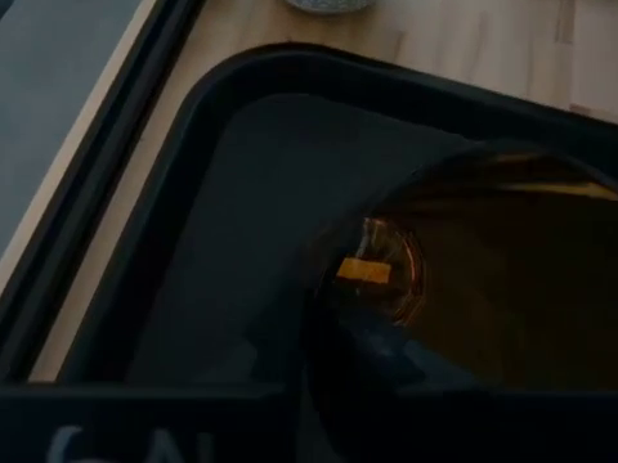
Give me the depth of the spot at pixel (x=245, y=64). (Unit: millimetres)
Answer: roughly 226 mm
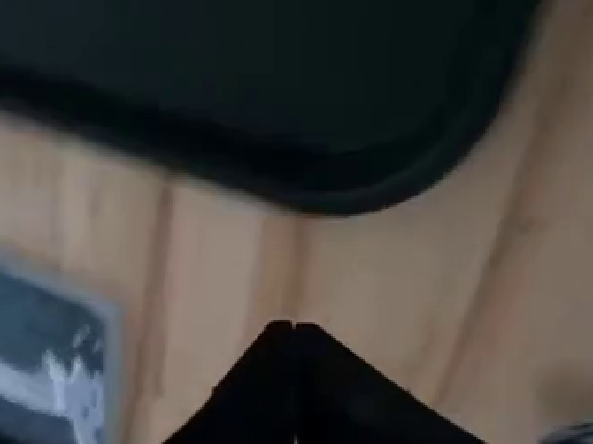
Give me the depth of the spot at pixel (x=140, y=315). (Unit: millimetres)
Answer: roughly 299 mm
